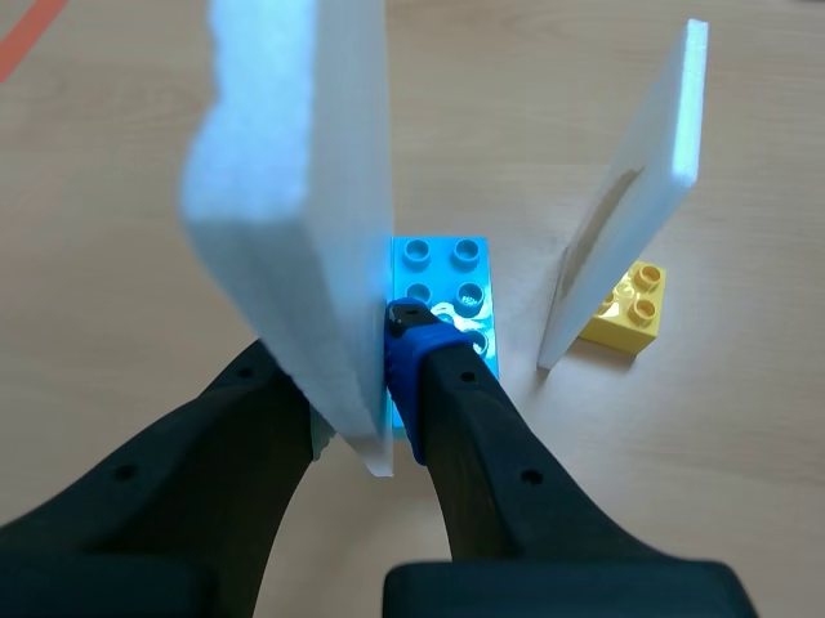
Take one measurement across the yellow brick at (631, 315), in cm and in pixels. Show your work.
True size ≈ 3.8 cm
Edges: (608, 348), (664, 272)
Apparent size = √((664 - 608)² + (348 - 272)²) = 94 px
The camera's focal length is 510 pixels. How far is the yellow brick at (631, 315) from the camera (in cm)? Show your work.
Depth = focal length × true size / apparent size = 510 × 3.8 / 94 = 20.6 cm
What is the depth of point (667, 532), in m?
0.186
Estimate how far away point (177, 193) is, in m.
0.252
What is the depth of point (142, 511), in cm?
5.8
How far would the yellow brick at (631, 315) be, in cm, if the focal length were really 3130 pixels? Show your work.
Depth = focal length × true size / apparent size = 3130 × 3.8 / 94 = 126.5 cm
